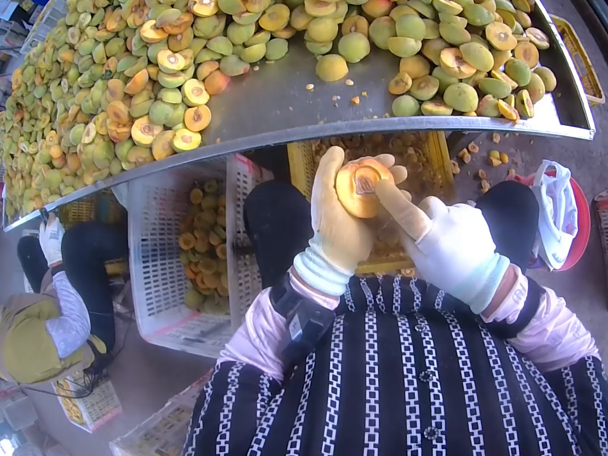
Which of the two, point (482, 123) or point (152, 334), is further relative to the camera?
point (152, 334)

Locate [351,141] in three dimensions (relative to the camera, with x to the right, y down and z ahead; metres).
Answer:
(0.143, -0.270, 0.834)

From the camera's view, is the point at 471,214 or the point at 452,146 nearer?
the point at 471,214

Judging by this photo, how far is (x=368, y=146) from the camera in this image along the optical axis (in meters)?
0.777

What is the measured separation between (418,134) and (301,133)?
0.460 m

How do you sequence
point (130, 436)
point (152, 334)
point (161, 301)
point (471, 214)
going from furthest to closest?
point (161, 301)
point (152, 334)
point (130, 436)
point (471, 214)

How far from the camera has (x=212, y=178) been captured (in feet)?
3.121

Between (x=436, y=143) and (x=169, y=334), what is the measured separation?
35.06 inches

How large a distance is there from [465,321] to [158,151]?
1.965ft

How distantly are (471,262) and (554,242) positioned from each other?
0.458 metres

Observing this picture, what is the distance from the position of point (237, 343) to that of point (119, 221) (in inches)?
38.33

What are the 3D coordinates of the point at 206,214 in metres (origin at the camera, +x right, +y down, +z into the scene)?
(-0.337, -0.049, 0.930)

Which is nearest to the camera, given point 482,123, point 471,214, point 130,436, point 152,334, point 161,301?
point 471,214

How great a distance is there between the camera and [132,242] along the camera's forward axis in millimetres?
725

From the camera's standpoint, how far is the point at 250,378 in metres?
0.256

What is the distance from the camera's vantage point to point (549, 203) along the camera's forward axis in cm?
44.3

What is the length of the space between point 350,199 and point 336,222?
0.028m

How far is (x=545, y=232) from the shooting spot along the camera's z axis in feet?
1.447

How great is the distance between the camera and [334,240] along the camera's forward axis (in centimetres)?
27.6

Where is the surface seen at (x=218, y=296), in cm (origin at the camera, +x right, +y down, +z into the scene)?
(-30.6, 23.7, 94.3)

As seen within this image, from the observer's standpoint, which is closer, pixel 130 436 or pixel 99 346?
pixel 130 436

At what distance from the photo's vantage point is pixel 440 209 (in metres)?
0.246

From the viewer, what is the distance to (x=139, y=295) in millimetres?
726
